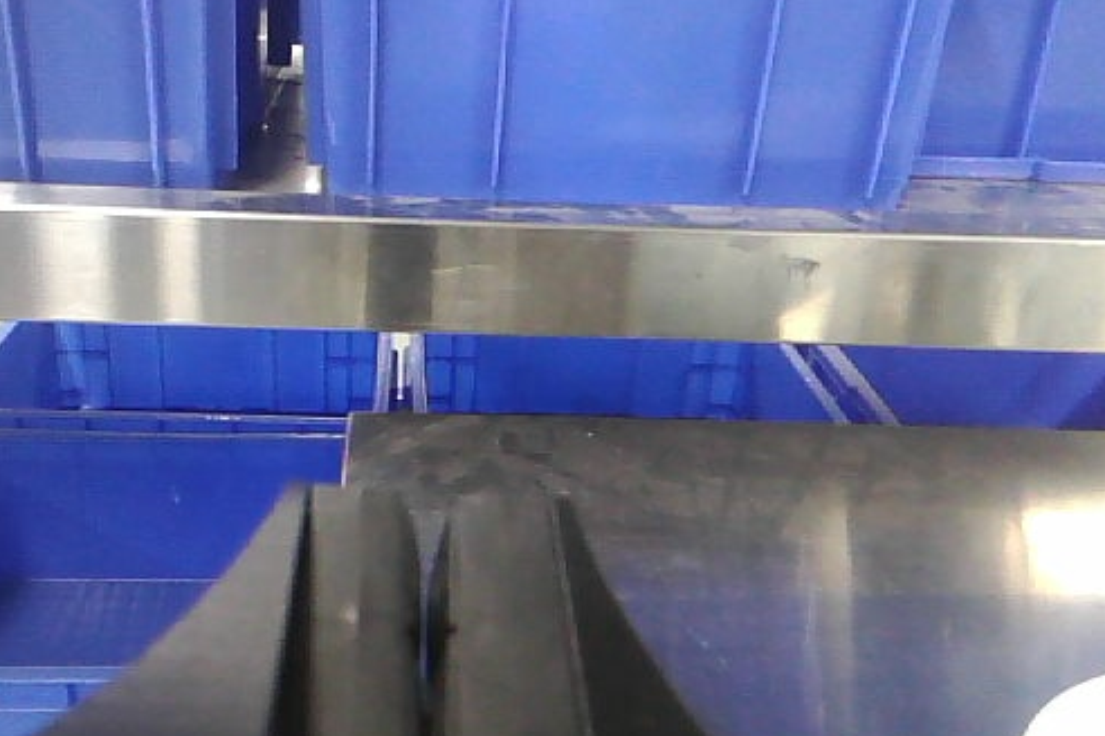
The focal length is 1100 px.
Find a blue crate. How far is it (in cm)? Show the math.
Position in the image: (533, 30)
Edge pixels: (304, 18), (936, 47)
Span in the image = sqrt((936 - 304)**2 + (47 - 18)**2) = 633 px
Real span ~ 32.1 cm
Depth = focal length * real span / span in the image = 1100 * 32.1 / 633 = 55.8 cm
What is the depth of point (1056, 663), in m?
0.406
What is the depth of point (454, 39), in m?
0.554
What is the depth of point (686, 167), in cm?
58.1
